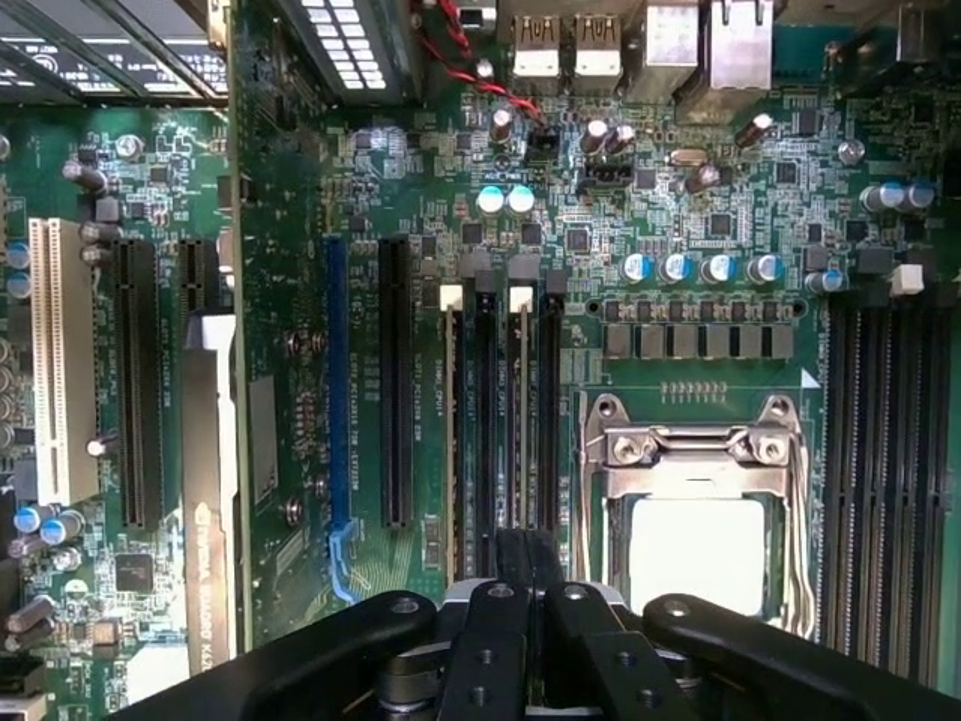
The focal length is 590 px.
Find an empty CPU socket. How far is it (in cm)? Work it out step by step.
Location: (698, 526)
Opposite edges: (607, 504), (800, 506)
Span in the image = sqrt((800 - 607)^2 + (506 - 504)^2) = 193 px
Real span ≈ 6.4 cm
Depth = focal length * real span / span in the image = 590 * 6.4 / 193 = 19.6 cm
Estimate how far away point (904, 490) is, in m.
0.19
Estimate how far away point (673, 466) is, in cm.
18.7
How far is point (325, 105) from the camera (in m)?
0.17
